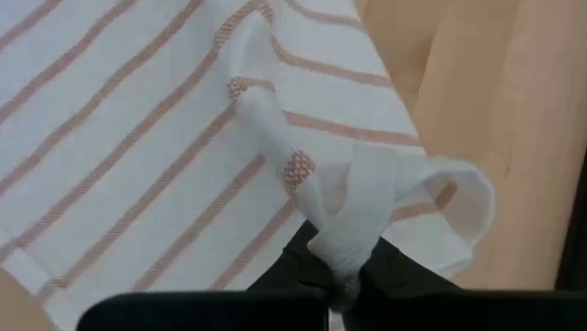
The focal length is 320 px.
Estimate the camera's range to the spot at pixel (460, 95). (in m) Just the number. 0.203
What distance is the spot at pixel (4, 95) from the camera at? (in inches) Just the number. 7.4
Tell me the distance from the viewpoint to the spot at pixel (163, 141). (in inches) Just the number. 7.5
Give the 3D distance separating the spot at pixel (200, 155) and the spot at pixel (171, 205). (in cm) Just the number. 3.4
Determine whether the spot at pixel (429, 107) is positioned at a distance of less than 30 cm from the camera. Yes
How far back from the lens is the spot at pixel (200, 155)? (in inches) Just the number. 7.5
